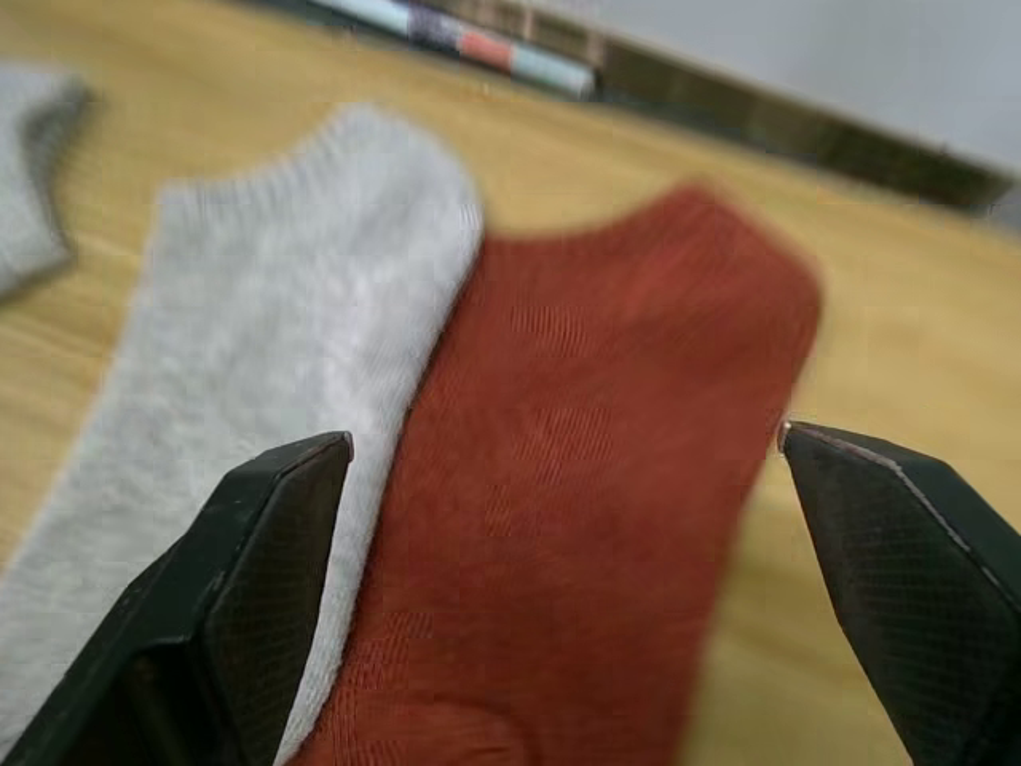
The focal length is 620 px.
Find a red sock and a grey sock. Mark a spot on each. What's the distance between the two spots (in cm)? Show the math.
Red sock: at (575, 481), depth ≈ 15.5 cm
Grey sock: at (272, 366), depth ≈ 16.1 cm
Gap in the image plane ≈ 8.3 cm
Depth gap = 16.1 - 15.5 = 0.6 cm
Distance = √(gap in the image plane² + depth gap²) = √(8.3² + 0.6²) = 8.3 cm
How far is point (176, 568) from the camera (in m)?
0.064
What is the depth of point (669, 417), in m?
0.163
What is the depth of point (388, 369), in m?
0.157
